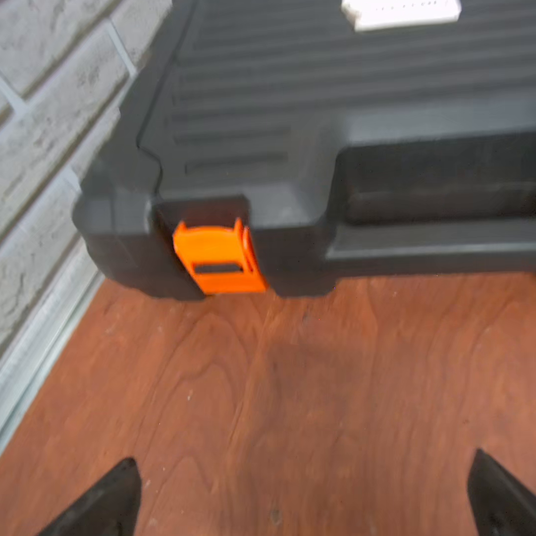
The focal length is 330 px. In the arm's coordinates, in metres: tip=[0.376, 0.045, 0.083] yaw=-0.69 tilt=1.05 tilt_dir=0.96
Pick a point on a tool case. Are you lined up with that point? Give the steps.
Tool case: pixel (405, 100)
Where the gripper would land if lowered straight down: (328, 486)
Offset right in the image ≈ 0.051 m
Offset up in the image ≈ 0.142 m
Image right, in the arm's axes = (cos(yaw), sin(yaw)) = (cos(-0.69), sin(-0.69)) = (0.771, -0.637)
Image up, in the arm's axes = (-sin(yaw), cos(yaw)) = (0.637, 0.771)
Move = offset right × image right + offset up × image up = 0.051 × (0.771, -0.637) + 0.142 × (0.637, 0.771) = (0.130, 0.077) m
Goal = tip + move = (0.376, 0.045) + (0.130, 0.077) = (0.506, 0.122) m
Distance to move = √(0.130² + 0.077²) = 0.151 m
Lined up (within 0.02 m)? 0.151 ≥ 0.02, so no
